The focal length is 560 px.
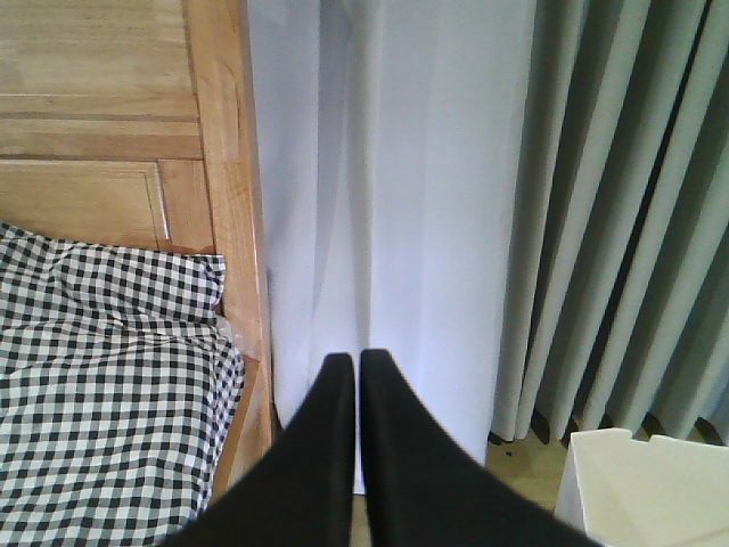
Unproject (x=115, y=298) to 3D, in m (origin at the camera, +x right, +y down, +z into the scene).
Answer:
(-0.324, 0.066, 0.781)

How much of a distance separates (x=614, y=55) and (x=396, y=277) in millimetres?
472

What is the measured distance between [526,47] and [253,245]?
1.555ft

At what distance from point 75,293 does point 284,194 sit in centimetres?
33.3

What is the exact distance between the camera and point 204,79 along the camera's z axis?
71.1 centimetres

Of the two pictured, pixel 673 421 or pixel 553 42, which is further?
pixel 673 421

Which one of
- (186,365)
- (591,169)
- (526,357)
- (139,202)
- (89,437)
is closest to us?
(89,437)

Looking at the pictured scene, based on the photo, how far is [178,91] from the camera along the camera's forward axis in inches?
28.51

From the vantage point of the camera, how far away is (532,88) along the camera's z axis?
896 mm

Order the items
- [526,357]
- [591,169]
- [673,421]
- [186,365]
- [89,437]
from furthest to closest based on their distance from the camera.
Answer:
[673,421] > [526,357] > [591,169] > [186,365] > [89,437]

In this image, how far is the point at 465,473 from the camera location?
0.07 m

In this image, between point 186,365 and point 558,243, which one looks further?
point 558,243

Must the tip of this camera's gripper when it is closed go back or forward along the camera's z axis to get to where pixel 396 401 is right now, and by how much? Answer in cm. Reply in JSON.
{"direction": "back", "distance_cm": 2.6}

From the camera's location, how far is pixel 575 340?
114.2cm

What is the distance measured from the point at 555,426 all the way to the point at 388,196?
736 mm

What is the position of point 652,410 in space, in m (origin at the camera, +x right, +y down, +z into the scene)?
(0.693, 0.370, 1.315)

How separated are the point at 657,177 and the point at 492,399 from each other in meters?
0.47

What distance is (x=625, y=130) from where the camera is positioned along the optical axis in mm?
963

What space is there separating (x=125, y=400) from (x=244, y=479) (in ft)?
2.10

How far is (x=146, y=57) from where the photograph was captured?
2.317ft

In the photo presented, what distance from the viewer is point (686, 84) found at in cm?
87.6

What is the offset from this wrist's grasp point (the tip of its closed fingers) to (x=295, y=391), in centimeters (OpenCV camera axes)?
(-9.8, 21.8, 87.4)

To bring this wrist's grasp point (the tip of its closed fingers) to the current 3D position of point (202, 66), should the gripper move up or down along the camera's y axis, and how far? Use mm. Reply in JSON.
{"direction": "up", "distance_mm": 258}

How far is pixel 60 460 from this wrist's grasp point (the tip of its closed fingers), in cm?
59.6

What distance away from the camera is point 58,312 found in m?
0.75

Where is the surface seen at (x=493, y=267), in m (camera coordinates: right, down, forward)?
(0.232, 0.028, 0.920)

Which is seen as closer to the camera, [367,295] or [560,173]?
[367,295]
